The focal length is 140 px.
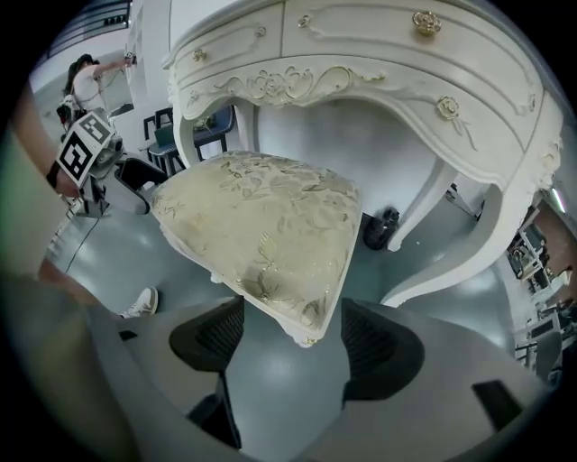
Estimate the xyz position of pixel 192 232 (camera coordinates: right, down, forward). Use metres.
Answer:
(-0.109, 0.000, 0.131)

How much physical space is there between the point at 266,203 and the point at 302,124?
58.6 cm

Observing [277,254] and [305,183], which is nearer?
[277,254]

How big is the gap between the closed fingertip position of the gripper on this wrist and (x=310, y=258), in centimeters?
4.1

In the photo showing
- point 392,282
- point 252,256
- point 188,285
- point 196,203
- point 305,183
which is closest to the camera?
point 252,256

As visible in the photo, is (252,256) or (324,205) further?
(324,205)

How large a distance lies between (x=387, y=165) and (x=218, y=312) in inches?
26.98

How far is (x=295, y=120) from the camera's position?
522 millimetres

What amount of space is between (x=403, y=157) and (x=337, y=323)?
70.2 centimetres

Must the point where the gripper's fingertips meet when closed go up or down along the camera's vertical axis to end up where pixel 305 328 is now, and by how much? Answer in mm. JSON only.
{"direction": "down", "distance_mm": 25}

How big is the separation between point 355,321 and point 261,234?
0.11 meters

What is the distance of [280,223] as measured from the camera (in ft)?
0.47

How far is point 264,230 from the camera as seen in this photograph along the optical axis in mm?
137

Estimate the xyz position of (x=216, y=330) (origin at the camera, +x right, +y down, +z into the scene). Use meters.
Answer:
(-0.039, 0.051, 0.056)

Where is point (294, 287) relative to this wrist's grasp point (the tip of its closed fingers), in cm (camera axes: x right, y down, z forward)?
(0.9, -0.8, 0.0)

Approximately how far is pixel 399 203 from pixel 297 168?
1.960ft

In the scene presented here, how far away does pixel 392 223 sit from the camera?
0.52m

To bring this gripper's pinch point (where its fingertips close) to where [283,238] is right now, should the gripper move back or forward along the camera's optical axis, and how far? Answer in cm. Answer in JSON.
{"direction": "forward", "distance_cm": 2.7}

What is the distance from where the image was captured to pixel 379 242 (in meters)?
0.60

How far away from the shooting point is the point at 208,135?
492 mm

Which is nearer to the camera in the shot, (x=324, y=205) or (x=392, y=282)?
(x=324, y=205)

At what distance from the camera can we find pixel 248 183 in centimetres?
18.6

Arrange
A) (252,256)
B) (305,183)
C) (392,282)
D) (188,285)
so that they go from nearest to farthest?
(252,256) → (305,183) → (188,285) → (392,282)

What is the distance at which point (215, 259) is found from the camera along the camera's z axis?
0.378 ft

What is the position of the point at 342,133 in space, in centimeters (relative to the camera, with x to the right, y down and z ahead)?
(21.2, -41.3, 47.5)

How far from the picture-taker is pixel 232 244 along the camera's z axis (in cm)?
12.5

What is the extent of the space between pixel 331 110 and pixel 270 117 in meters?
0.30
